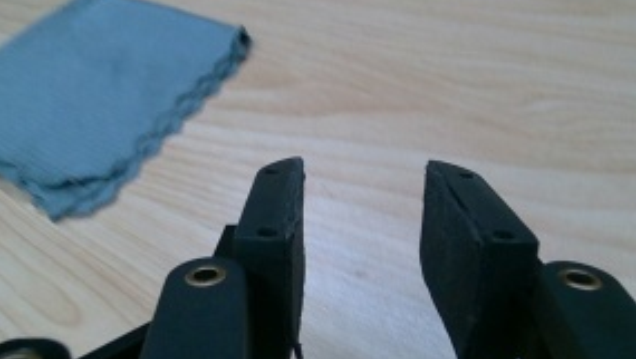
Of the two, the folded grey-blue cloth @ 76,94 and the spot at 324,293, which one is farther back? The folded grey-blue cloth @ 76,94
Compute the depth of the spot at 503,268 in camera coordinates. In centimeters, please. 7.2 cm
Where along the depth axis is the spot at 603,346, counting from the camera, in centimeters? 5.5 cm
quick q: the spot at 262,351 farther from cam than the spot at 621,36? Nope
